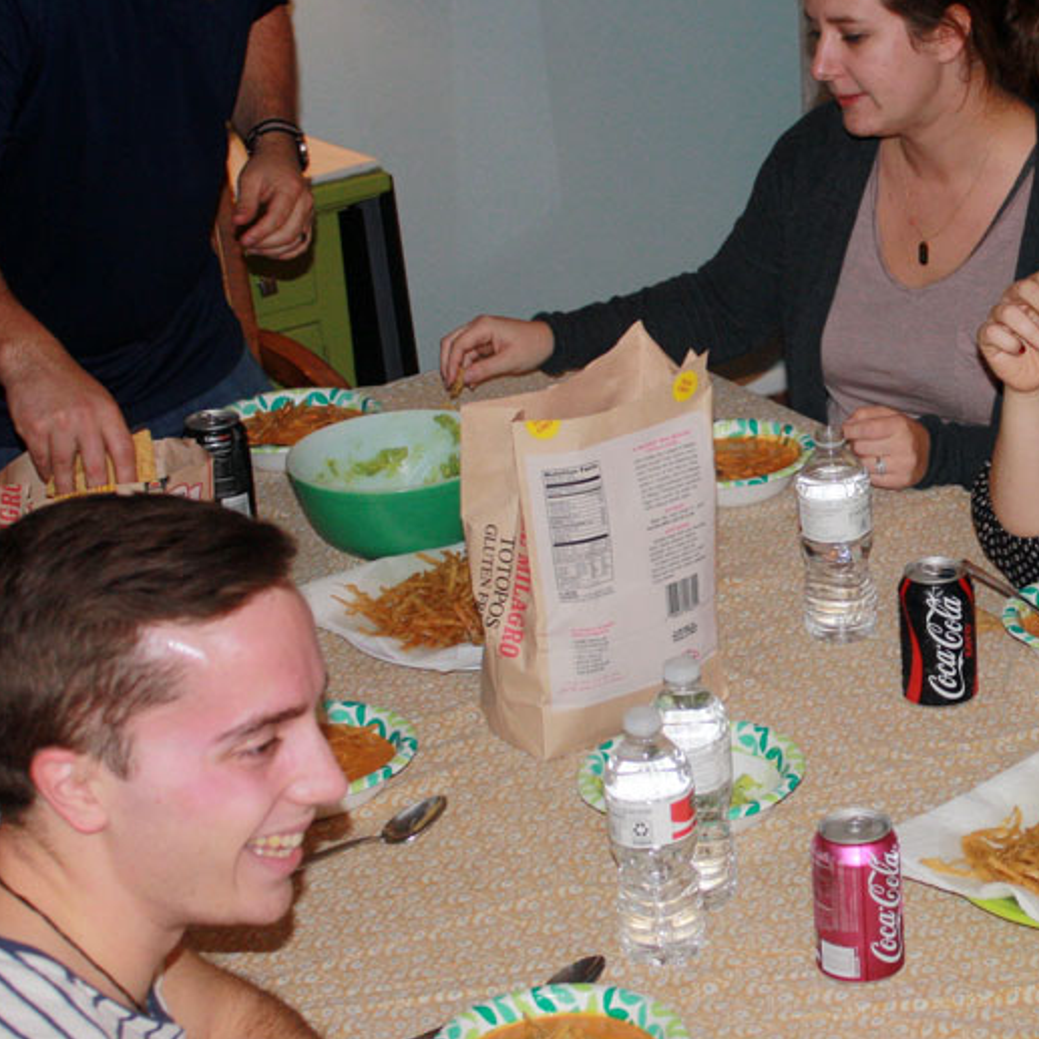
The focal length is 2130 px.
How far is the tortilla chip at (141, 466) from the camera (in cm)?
240.0
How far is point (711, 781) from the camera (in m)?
1.79
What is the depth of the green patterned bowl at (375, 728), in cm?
202.9
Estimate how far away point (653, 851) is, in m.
1.68
